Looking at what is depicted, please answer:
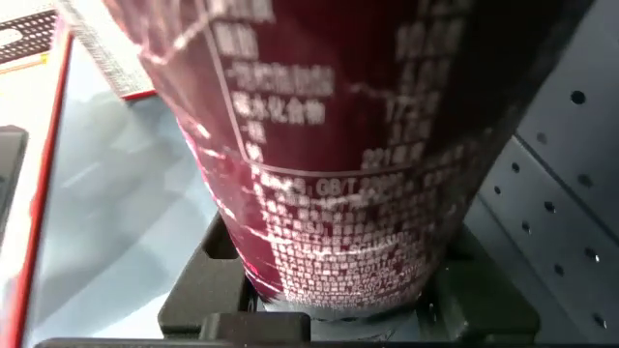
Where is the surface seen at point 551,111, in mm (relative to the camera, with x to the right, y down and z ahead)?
(104, -27, 135)

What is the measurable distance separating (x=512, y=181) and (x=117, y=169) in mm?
275

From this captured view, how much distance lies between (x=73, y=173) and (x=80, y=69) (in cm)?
13.3

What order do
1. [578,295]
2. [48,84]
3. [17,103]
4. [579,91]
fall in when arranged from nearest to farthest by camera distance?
[579,91] → [578,295] → [48,84] → [17,103]

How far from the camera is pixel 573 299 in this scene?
0.15 meters

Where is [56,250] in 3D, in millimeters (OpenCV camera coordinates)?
(-174, 53, 218)

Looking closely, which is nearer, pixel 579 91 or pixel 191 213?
pixel 579 91

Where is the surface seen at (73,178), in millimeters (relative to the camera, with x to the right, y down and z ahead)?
(-185, 3, 250)

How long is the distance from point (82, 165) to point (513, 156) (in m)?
0.30

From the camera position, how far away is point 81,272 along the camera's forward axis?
21.0 centimetres

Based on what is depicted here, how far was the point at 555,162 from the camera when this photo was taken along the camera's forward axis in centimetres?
14.0

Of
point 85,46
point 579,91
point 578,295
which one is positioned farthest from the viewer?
point 85,46

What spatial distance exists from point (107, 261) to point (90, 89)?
0.596 feet

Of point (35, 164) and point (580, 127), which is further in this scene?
point (35, 164)

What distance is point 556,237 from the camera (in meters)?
0.15

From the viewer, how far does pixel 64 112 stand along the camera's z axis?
28.9 centimetres

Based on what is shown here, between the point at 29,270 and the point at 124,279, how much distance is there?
0.07 m

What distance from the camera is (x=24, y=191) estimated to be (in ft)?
0.81

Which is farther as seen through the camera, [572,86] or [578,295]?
[578,295]

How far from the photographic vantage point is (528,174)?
157 millimetres

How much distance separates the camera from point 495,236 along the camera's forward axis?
0.19 meters

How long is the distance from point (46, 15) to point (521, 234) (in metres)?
0.73

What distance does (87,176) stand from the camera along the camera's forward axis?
0.25 metres
